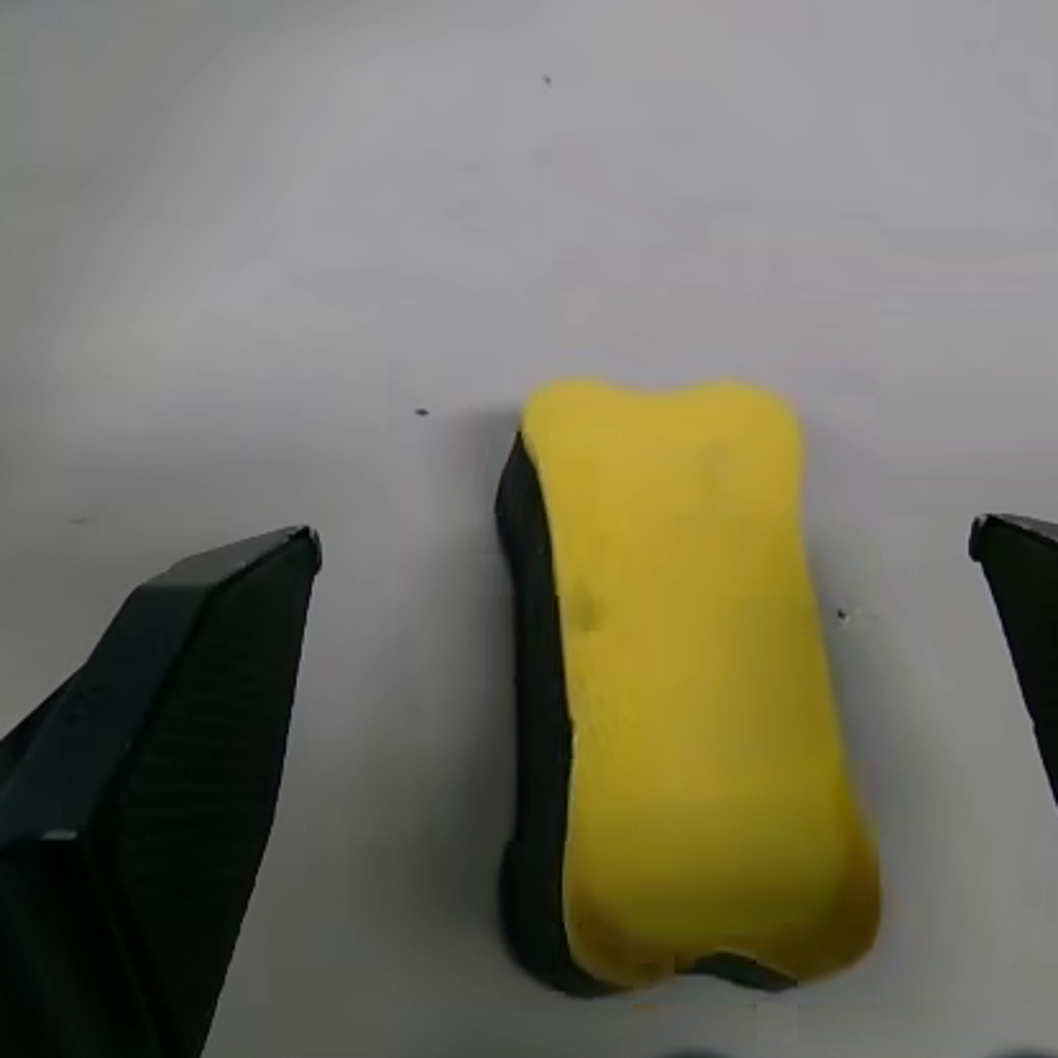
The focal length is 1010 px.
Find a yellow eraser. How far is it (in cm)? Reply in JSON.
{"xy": [686, 678], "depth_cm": 10.6}
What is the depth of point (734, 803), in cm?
9.9
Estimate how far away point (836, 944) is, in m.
0.096
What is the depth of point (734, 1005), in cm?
11.1
